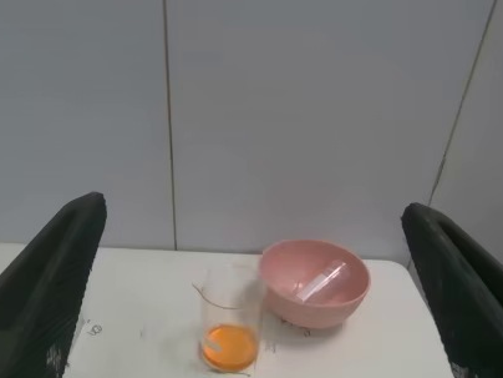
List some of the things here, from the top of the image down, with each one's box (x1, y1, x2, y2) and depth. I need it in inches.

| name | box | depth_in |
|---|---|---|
| pink bowl | [259, 240, 370, 328] | 23.6 |
| clear plastic cup | [193, 264, 264, 372] | 23.4 |

